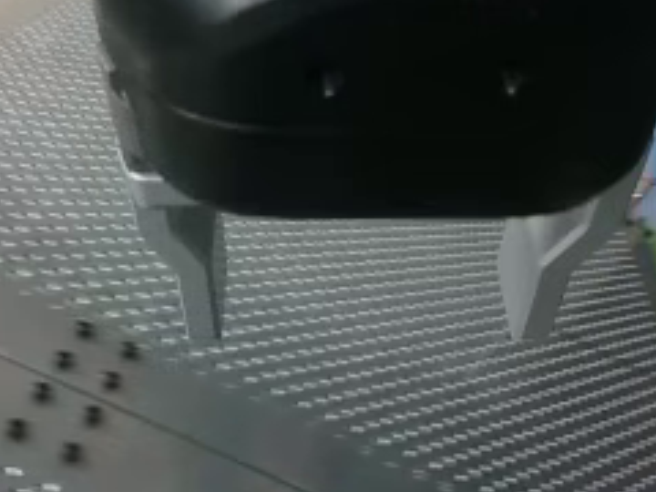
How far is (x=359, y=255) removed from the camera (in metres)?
0.730

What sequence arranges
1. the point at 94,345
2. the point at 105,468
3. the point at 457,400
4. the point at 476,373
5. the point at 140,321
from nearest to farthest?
the point at 105,468
the point at 94,345
the point at 140,321
the point at 457,400
the point at 476,373

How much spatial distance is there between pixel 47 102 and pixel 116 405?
0.326 metres

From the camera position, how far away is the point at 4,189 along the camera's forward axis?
574 millimetres

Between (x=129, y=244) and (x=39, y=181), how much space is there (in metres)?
0.082

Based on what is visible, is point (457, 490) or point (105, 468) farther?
point (457, 490)

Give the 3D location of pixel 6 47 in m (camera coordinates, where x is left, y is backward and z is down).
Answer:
(0.280, -0.728, -0.172)

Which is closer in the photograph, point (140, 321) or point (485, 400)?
point (140, 321)

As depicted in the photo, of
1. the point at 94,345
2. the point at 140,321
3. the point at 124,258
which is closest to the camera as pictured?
the point at 94,345

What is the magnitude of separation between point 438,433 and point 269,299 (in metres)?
0.157

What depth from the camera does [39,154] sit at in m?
0.627

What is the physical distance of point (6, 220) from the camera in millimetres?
549

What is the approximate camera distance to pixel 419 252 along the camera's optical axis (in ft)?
2.574

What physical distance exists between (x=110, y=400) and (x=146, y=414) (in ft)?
0.071

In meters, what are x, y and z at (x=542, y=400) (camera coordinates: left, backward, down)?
(-0.175, -0.678, 0.126)

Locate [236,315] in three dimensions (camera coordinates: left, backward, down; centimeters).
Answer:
(6.5, -58.2, 4.9)

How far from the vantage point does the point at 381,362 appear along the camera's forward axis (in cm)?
61.9

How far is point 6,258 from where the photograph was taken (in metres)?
0.520

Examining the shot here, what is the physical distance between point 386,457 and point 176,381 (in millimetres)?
147

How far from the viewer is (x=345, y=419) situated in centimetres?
54.8

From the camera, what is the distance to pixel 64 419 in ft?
1.447

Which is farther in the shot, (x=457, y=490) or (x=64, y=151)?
(x=64, y=151)

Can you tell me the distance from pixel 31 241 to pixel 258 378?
0.573ft
